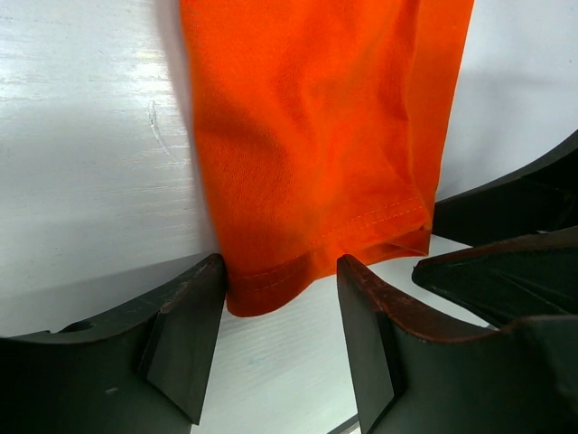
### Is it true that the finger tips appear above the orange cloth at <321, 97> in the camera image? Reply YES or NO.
NO.

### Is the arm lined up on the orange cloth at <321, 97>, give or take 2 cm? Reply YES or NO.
NO.

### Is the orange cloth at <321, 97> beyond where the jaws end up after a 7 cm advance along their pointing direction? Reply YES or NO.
NO.

